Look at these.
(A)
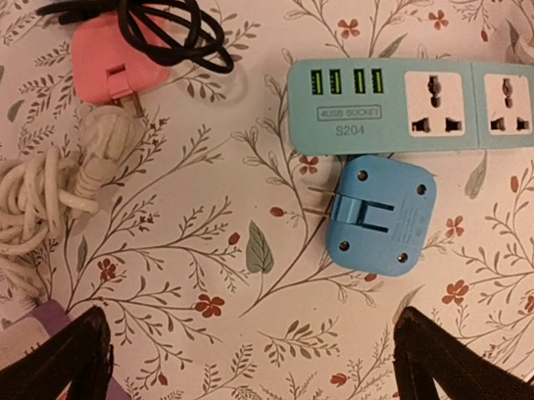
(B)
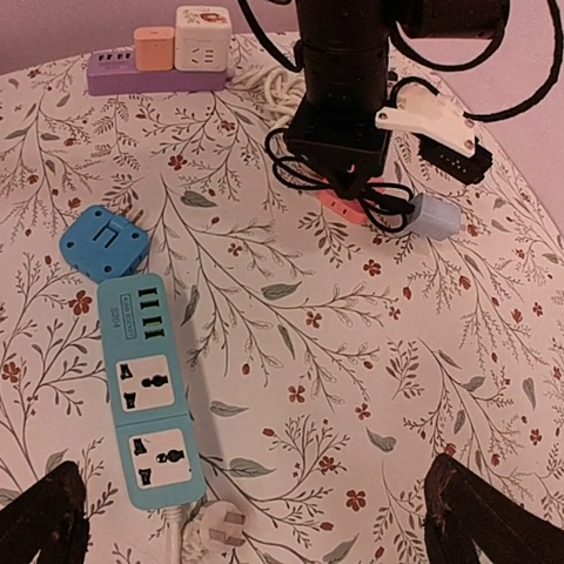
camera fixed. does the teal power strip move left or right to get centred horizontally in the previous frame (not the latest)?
left

